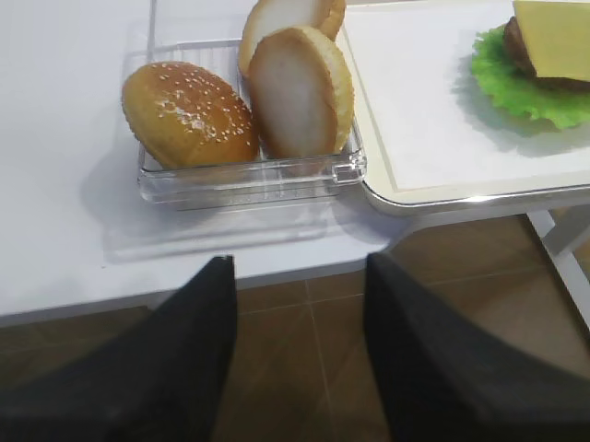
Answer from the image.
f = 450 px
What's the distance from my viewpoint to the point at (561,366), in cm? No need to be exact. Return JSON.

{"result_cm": 102}

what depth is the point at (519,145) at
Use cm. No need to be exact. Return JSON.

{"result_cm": 34}

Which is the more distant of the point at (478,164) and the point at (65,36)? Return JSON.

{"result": "point at (65,36)"}

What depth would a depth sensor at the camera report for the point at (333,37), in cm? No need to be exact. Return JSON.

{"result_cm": 32}

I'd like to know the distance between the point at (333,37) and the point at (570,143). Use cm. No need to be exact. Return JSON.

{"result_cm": 19}

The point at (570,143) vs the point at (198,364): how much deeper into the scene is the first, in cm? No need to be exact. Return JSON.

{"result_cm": 26}

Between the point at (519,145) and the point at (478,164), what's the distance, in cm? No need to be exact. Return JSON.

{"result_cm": 4}

